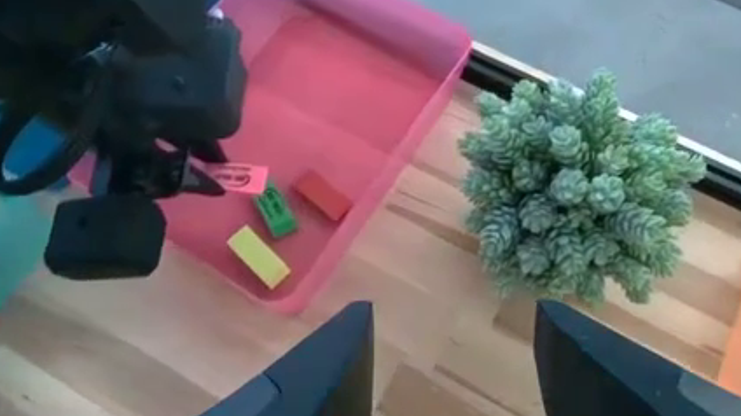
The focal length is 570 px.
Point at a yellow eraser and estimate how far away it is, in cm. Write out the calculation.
Pixel: (254, 252)
Edges: (235, 232), (282, 279)
Size in pixels = sqrt((282 - 235)^2 + (279 - 232)^2) = 66 px
Real size: about 5.1 cm
Distance = focal length * real size / size in pixels = 570 * 5.1 / 66 = 44.0 cm
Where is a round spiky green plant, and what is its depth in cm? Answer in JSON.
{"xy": [581, 175], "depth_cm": 30.5}
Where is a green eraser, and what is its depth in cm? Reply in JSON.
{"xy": [270, 201], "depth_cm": 43.2}
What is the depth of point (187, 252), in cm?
42.4
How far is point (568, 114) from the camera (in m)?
0.326
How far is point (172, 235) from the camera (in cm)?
42.9
